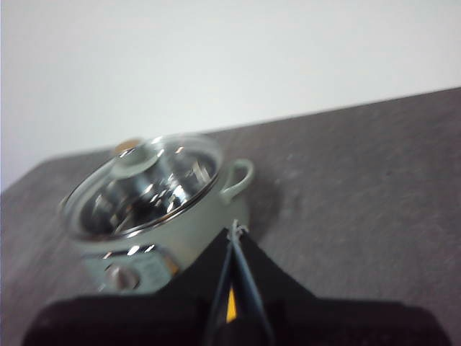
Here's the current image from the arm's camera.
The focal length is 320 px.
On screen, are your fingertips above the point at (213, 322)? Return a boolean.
True.
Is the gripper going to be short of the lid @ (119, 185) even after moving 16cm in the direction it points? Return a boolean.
True
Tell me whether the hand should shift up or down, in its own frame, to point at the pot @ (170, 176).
Down.
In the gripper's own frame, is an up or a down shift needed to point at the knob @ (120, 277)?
Down.
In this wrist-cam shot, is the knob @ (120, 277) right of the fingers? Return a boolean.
False
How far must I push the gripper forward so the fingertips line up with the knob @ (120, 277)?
19.2cm.
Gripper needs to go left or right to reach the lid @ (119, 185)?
Left.
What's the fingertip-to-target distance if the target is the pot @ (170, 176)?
41.9cm.
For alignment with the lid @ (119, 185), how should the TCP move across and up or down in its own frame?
Left: 18.7cm, then down: 13.8cm.
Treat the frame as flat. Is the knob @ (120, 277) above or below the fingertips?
Below.
